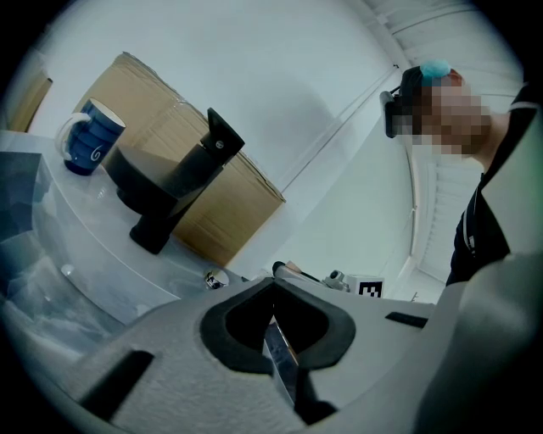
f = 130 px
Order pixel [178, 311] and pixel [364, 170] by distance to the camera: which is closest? pixel [178, 311]
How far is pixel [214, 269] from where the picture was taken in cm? 20.5
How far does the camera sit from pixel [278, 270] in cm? 19.8
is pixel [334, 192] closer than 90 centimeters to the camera Yes
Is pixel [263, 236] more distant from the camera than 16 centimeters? Yes
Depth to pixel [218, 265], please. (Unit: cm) 26.1
